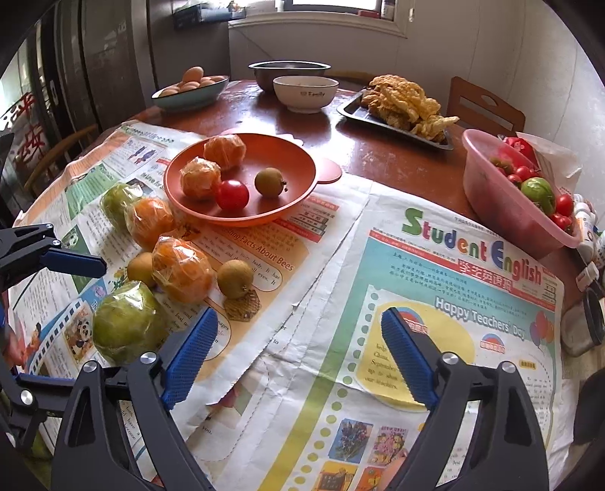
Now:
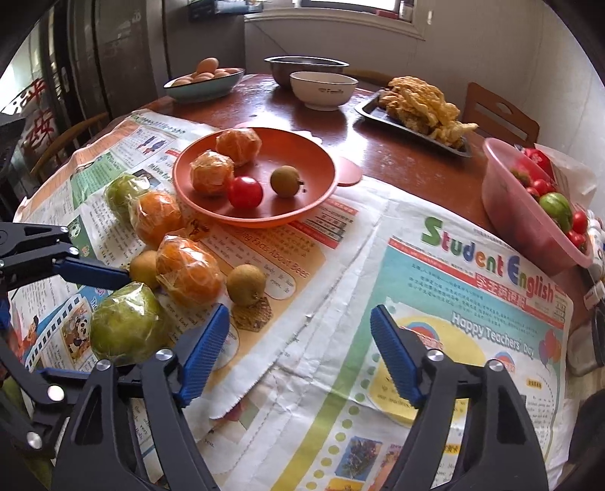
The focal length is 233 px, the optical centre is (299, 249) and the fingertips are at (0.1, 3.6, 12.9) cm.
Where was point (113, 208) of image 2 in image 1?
[109, 216]
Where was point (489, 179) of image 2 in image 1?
[469, 169]
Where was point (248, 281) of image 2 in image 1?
[237, 275]
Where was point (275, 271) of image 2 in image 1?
[262, 266]
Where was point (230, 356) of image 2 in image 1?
[223, 345]
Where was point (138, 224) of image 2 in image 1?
[134, 229]
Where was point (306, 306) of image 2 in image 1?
[292, 296]
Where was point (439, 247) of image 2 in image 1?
[420, 236]
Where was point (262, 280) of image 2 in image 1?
[250, 274]
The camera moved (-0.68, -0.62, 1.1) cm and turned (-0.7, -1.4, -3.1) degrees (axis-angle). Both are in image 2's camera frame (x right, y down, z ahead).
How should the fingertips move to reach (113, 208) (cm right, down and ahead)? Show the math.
Same point in image 1: (109, 216)
Lens distortion: too large to triangulate
Estimated depth ≈ 14.8 cm
Right of the camera ≈ -15.8 cm
Down from the camera ≈ -3.5 cm
Offset = (right, down, depth) - fingertips = (-15.8, -3.5, 14.8) - (0.1, 3.6, 12.9) = (-15.9, -7.1, 1.9) cm
Between the fingers? no
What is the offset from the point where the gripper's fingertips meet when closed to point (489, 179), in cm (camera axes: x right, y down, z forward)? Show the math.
Same point in image 1: (469, 169)
Lens distortion: too large to triangulate
Estimated depth ≈ 18.9 cm
Right of the camera ≈ 21.6 cm
Down from the camera ≈ -8.0 cm
Offset = (right, down, depth) - fingertips = (21.6, -8.0, 18.9) - (0.1, 3.6, 12.9) = (21.5, -11.6, 6.0) cm
Between the fingers? no
